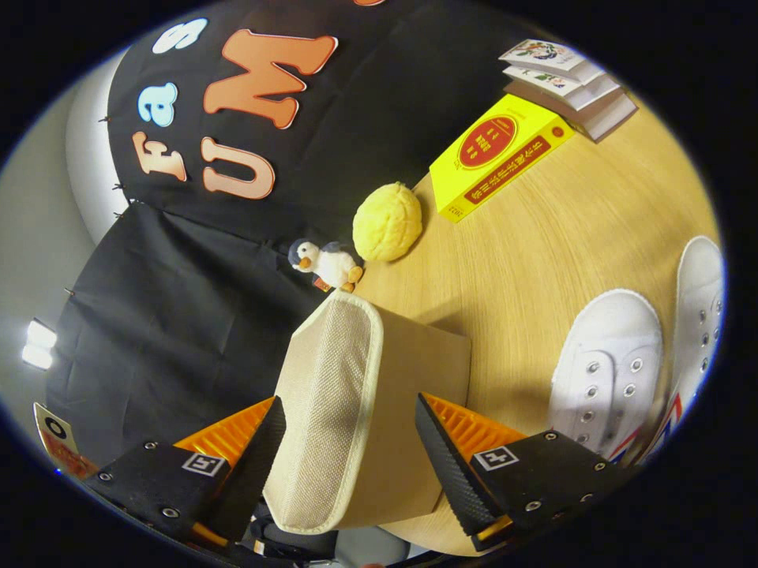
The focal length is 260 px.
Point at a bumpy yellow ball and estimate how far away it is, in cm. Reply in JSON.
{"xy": [389, 215], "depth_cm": 42.7}
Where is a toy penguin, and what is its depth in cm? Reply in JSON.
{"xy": [326, 261], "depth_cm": 66.8}
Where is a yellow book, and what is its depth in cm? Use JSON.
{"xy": [519, 131], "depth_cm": 21.3}
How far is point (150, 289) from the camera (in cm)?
94.7
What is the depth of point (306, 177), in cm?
73.5
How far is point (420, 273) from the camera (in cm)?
42.1
